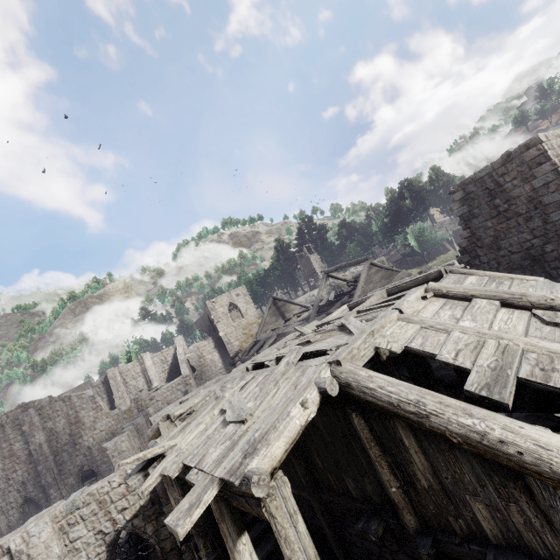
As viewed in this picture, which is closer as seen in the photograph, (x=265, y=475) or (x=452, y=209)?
(x=265, y=475)

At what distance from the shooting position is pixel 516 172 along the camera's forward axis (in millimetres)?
12945

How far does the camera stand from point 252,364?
8.86m

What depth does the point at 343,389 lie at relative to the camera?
5.05m

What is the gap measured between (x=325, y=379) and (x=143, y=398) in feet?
102

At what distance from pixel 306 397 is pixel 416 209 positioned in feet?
207

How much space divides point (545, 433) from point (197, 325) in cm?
5429

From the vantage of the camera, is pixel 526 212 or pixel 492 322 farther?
pixel 526 212

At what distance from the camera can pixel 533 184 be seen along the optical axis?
1256cm

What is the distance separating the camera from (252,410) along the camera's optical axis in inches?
208

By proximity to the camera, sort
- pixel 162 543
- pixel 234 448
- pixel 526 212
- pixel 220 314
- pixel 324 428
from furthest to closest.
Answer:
1. pixel 220 314
2. pixel 526 212
3. pixel 162 543
4. pixel 324 428
5. pixel 234 448

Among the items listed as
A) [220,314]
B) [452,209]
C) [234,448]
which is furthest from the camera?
[220,314]

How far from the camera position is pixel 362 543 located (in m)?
6.02

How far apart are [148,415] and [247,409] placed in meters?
29.0

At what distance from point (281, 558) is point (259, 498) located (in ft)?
15.2

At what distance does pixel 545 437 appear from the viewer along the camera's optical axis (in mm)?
3367

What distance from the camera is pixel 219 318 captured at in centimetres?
3778

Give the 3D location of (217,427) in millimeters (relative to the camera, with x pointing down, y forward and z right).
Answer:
(2987, 5672, -1267)

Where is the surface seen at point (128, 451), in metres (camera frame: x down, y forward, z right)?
(12.33, 20.08, -10.89)

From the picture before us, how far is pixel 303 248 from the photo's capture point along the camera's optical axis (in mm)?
58156

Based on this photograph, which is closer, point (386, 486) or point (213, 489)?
point (213, 489)

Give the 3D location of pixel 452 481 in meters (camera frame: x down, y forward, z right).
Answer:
(3.07, 4.26, 2.63)

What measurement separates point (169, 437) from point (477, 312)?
26.0ft
